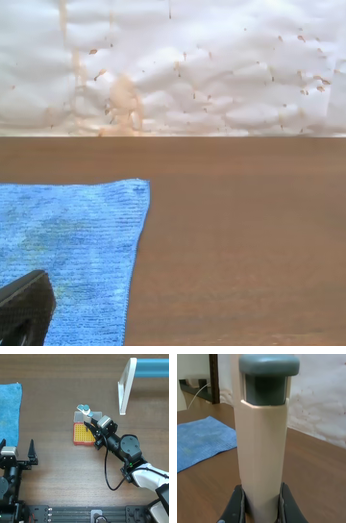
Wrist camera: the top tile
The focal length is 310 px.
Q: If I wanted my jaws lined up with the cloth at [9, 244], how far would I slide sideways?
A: 0.222 meters left.
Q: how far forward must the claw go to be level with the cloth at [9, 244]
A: 0.191 meters.
